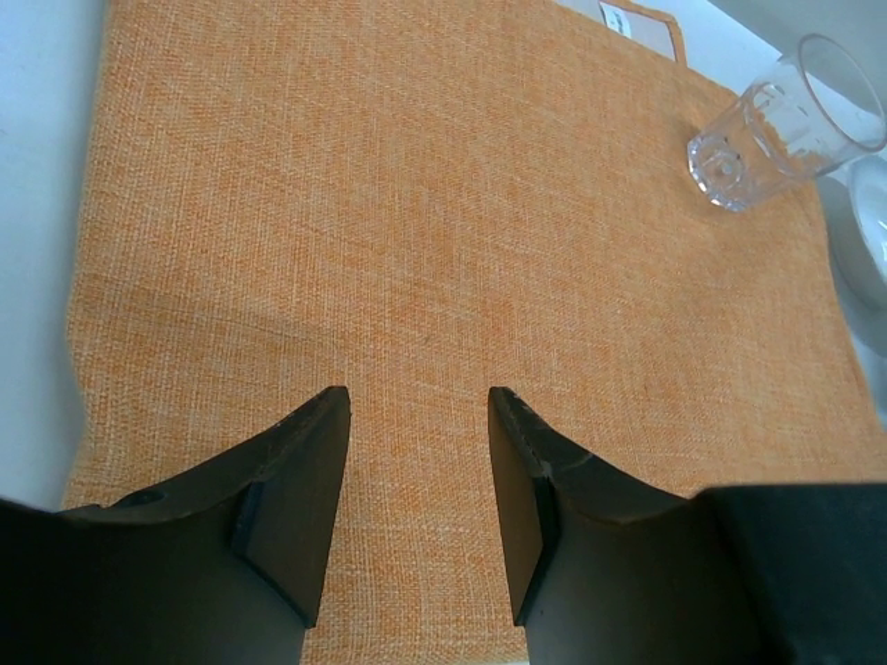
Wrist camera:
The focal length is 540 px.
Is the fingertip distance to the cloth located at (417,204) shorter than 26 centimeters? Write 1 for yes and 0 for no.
1
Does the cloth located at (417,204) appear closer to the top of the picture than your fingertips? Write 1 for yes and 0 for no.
1
